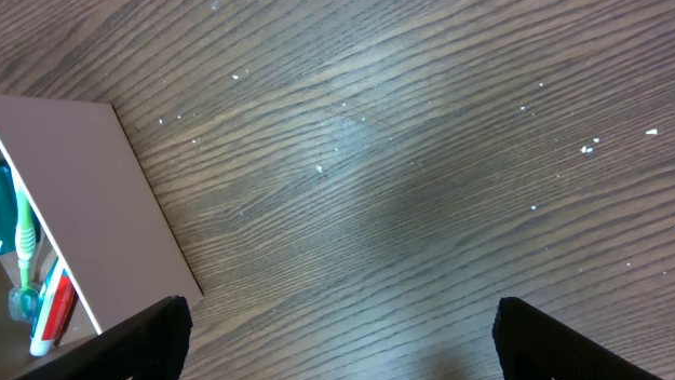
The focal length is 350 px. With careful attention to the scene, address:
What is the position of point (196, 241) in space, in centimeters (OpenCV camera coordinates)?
(-12.4, 4.5, 30.7)

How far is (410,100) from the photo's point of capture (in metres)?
0.262

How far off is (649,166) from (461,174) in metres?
0.129

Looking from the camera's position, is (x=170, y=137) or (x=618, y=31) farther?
(x=170, y=137)

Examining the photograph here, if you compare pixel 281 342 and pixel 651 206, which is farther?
pixel 281 342

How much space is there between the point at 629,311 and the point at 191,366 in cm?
37.5

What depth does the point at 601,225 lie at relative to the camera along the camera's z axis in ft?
0.847

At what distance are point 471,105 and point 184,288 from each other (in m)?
0.273

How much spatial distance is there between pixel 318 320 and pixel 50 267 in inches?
10.34

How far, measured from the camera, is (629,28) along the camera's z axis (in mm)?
234

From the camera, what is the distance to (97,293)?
8.57 inches

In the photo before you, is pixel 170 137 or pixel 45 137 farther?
pixel 170 137

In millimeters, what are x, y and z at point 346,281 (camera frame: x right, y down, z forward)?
(7, 76, 294)

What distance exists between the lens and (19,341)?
32.9 cm

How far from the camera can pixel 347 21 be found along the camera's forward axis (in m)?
0.258

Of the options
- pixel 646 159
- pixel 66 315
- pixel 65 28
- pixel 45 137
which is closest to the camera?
pixel 45 137

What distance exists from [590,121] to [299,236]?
23.4 cm

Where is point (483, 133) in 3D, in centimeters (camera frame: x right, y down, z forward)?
(10.8, -4.2, 25.9)

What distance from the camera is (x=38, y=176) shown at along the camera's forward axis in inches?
8.28

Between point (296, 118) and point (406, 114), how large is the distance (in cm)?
8.5

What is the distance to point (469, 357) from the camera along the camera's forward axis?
291 millimetres

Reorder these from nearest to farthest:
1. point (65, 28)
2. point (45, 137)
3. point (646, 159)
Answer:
point (45, 137), point (646, 159), point (65, 28)

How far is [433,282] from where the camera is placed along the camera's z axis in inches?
11.17
